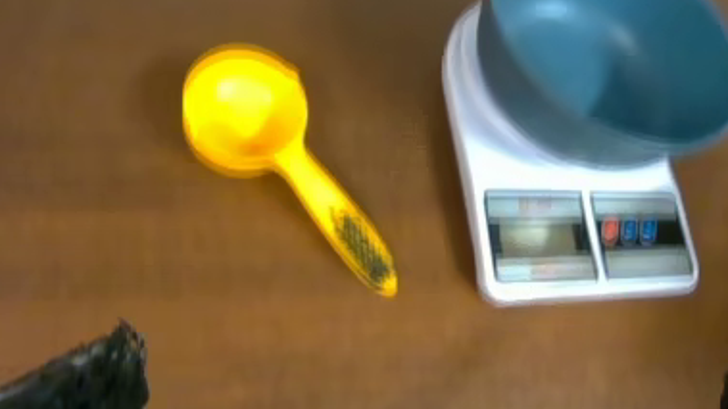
**Question:** How much more forward travel do the fingers need to be level with the scoop (millimeters)? A rough figure will do.
**Answer:** 255 millimetres

**Question:** lateral offset of the scale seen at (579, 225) from the gripper fingers (millimeters)? A rough figure will do.
**Answer:** 82 millimetres right

**Question:** Along the approach axis only, how far from the fingertips to the scale (millimeters)? A rough figure will do.
**Answer:** 253 millimetres

